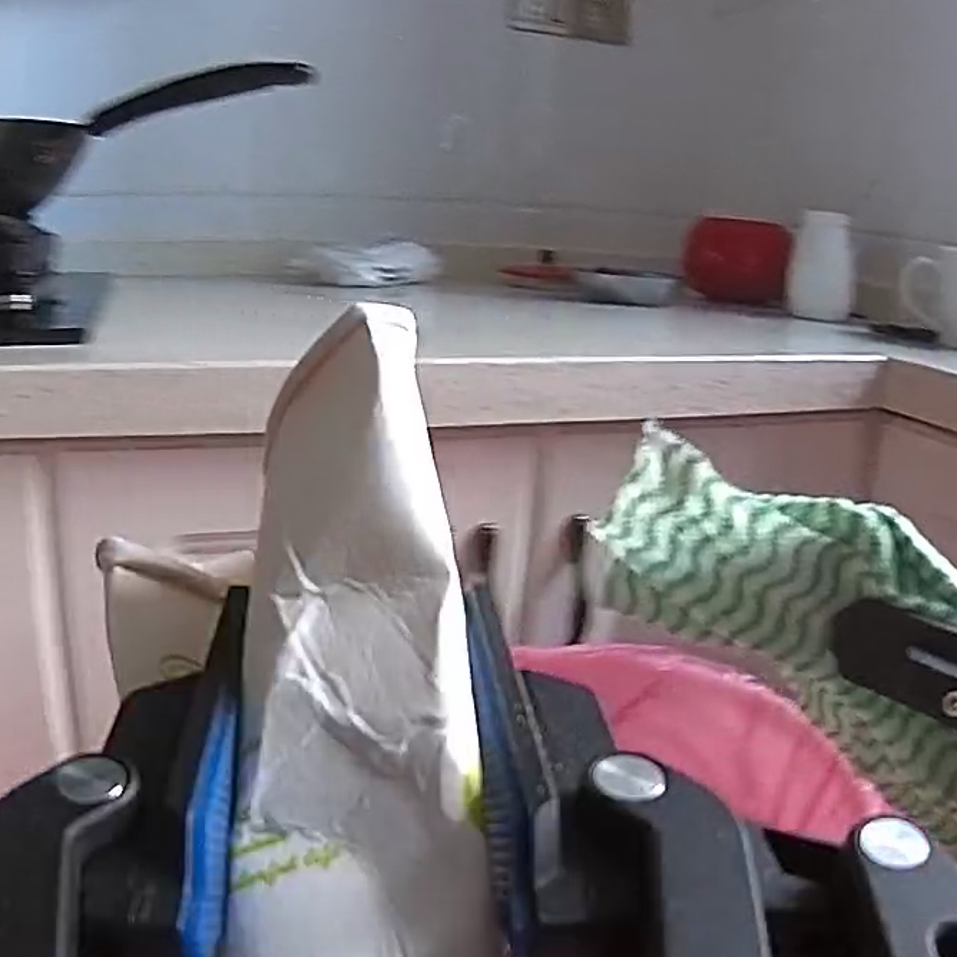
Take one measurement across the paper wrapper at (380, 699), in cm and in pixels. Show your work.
Actual span ~ 2.5 cm
Edge pixels: (243, 688), (472, 707)
Span in pixels = sqrt((472 - 243)**2 + (707 - 688)**2) = 230 px
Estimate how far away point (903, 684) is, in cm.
14.2
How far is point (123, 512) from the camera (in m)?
0.489
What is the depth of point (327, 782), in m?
0.086
